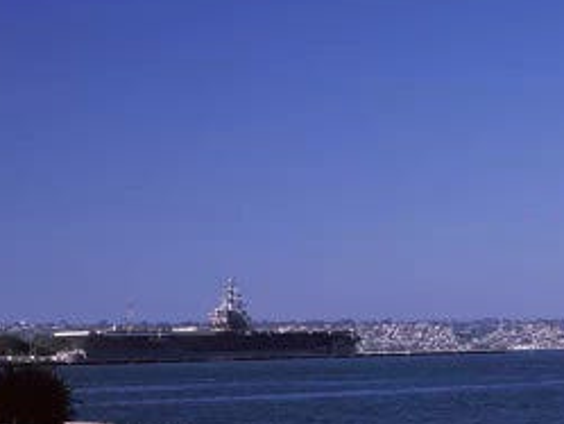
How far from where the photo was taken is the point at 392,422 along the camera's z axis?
206 feet

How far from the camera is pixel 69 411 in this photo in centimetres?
3172

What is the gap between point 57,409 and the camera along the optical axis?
3010cm

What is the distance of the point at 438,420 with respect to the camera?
6468 cm

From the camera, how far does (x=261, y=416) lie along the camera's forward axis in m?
71.1

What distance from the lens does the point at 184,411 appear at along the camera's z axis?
7862cm

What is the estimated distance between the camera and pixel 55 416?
2991 cm

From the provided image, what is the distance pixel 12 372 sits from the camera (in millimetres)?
30967

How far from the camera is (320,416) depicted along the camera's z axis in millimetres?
69644
